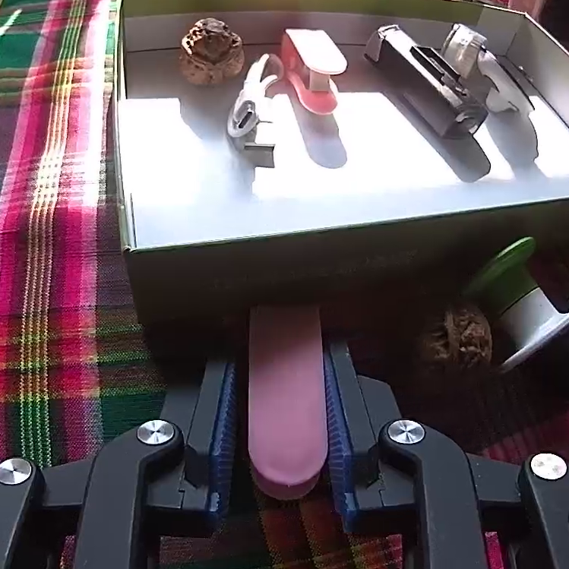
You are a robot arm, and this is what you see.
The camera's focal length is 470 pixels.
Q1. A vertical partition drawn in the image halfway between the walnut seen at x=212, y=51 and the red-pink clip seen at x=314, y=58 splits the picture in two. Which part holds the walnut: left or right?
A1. left

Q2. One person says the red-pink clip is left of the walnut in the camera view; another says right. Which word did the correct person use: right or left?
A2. right

